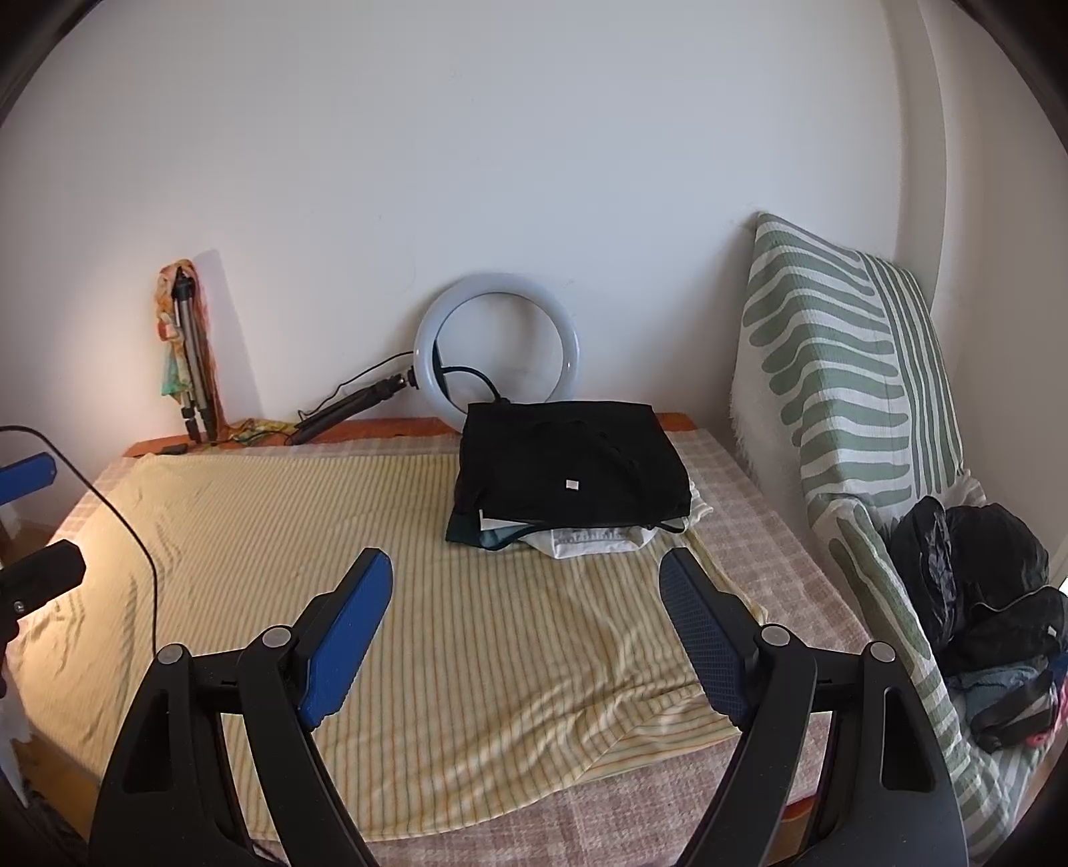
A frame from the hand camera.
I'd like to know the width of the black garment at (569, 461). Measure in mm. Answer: Approximately 239 millimetres
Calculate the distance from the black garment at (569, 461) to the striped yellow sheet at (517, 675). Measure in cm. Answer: Approximately 21.5 centimetres
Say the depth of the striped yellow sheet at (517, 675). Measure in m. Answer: Approximately 0.283 metres
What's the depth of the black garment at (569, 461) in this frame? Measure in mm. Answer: Approximately 414 millimetres
